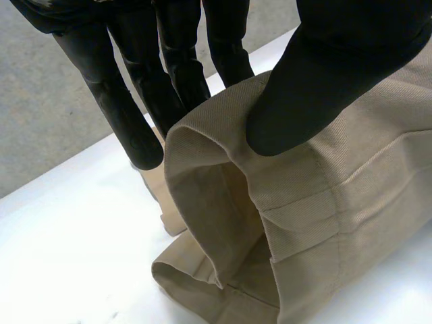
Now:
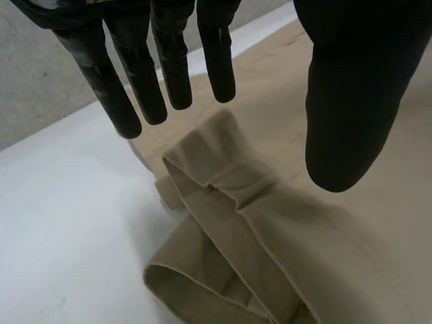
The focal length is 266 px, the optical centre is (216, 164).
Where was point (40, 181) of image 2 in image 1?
[75, 208]
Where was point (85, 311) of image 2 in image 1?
[125, 302]
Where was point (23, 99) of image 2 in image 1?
[53, 135]
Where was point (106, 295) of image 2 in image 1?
[138, 292]
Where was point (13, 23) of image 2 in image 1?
[46, 74]
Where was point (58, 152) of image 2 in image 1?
[86, 182]
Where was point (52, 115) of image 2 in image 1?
[77, 146]
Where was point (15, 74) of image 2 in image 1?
[47, 115]
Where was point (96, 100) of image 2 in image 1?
[113, 132]
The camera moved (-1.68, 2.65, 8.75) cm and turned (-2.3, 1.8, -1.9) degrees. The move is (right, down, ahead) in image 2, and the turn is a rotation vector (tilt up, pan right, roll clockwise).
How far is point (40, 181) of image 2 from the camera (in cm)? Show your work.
Same point in image 1: (75, 208)
Lens distortion: small
Corrected for the turn = (75, 208) rotated by (2.3, -1.8, 1.9) degrees = (64, 193)
Parallax in x = 64 − 40 = 24 px
Pixels from centre = 64 − 216 = -152 px
Depth = (focal length × move right − pixels from centre × move ahead) / parallax = (266 × (-1.68) − (-152) × 8.75) / 24 = (-446.88 − (-1330)) / 24 = 883.12 / 24 = 36.8 cm
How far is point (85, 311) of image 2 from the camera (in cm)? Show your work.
Same point in image 1: (125, 302)
Lens distortion: small
Corrected for the turn = (125, 302) rotated by (2.3, -1.8, 1.9) degrees = (113, 287)
Parallax in x = 113 − 85 = 28 px
Pixels from centre = 113 − 216 = -103 px
Depth = (focal length × move right − pixels from centre × move ahead) / parallax = (266 × (-1.68) − (-103) × 8.75) / 28 = (-446.88 − (-901.25)) / 28 = 454.37 / 28 = 16.2 cm
